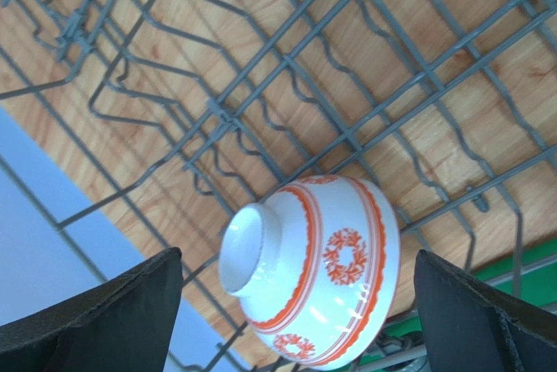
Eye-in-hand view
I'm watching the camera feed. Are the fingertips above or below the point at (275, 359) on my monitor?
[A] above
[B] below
A

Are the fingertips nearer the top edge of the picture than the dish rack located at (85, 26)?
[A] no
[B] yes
A

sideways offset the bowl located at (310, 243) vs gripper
5 mm to the right

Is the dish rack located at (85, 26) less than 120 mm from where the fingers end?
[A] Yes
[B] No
B

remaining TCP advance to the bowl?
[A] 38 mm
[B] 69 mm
A

